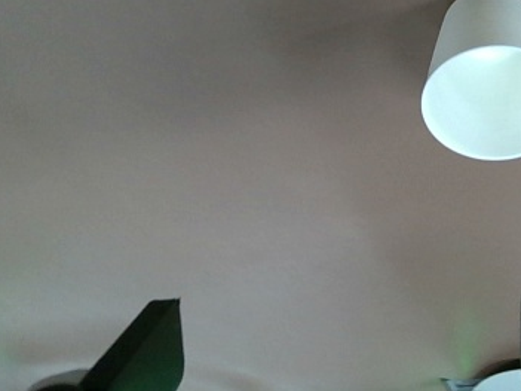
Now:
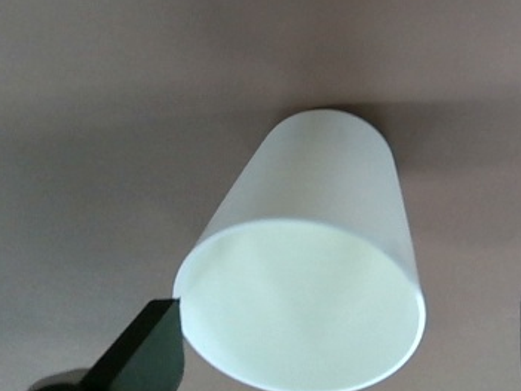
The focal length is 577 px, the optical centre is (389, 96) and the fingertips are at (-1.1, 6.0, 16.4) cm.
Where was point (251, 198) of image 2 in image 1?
[455, 43]
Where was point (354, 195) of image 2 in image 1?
[514, 33]
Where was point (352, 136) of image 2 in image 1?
[504, 0]
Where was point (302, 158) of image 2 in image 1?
[475, 16]
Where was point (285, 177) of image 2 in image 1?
[472, 29]
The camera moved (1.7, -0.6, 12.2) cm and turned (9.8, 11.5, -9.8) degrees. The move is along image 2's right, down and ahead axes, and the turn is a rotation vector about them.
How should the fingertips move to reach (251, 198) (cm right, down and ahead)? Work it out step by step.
In image 1: (455, 43)
Lens distortion: small
Without the rotation = (455, 43) rotated by (-9.8, -11.5, 9.8) degrees = (339, 144)
Shift in x = 339 - 251 = 88 px
Pixels from centre = 339 - 389 = -50 px
Depth = (focal length * move right - pixels from centre * move ahead) / shift = (577 * 1.7 - (-50) * 12.2) / 88 = (980.9 - (-610)) / 88 = 1590.9 / 88 = 18.1 cm
Right of the camera = (x - centre x) * depth / focal length = (251 - 389) * 18.1 / 577 = -4.3 cm
Down from the camera = (y - centre y) * depth / focal length = (198 - 96) * 18.1 / 577 = 3.2 cm
Offset = (right, down, depth) - fingertips = (-4.3, 3.2, 18.1) - (-1.1, 6.0, 16.4) = (-3.2, -2.8, 1.7) cm
Between the fingers? no
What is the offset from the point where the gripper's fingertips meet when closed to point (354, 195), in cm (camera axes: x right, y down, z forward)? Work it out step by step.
In image 1: (514, 33)
Lens distortion: small
Without the rotation = (514, 33) rotated by (-9.8, -11.5, 9.8) degrees = (397, 144)
Shift in y = 144 - 195 = -51 px
Pixels from centre = 144 - 96 = 48 px
Depth = (focal length * move down - pixels from centre * move ahead) / shift = (577 * (-0.6) - 48 * 12.2) / (-51) = (-346.2 - 585.6) / (-51) = -931.8 / (-51) = 18.3 cm
Right of the camera = (x - centre x) * depth / focal length = (354 - 389) * 18.3 / 577 = -1.1 cm
Down from the camera = (y - centre y) * depth / focal length = (195 - 96) * 18.3 / 577 = 3.1 cm
Offset = (right, down, depth) - fingertips = (-1.1, 3.1, 18.3) - (-1.1, 6.0, 16.4) = (0.0, -2.9, 1.9) cm
Between the fingers? no
